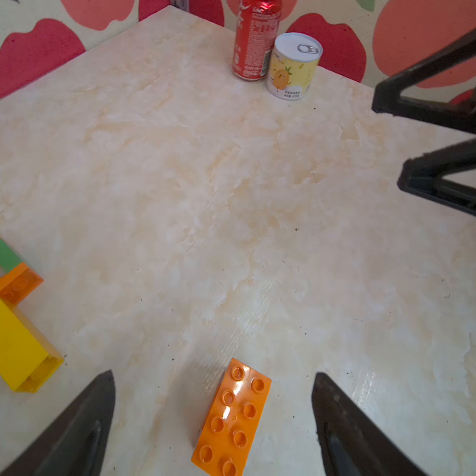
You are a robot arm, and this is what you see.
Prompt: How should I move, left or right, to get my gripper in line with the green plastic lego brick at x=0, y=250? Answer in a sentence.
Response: Relative to the end effector, the green plastic lego brick at x=0, y=250 falls on the left.

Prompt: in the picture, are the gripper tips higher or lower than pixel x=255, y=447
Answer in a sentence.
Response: The gripper tips are higher in the picture.

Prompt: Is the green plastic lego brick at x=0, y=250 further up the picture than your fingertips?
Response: Yes.

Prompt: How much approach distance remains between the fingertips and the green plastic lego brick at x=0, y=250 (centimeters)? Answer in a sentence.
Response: Looking down the gripper's axis, the fingertips are behind the green plastic lego brick at x=0, y=250 by 16.4 centimeters.

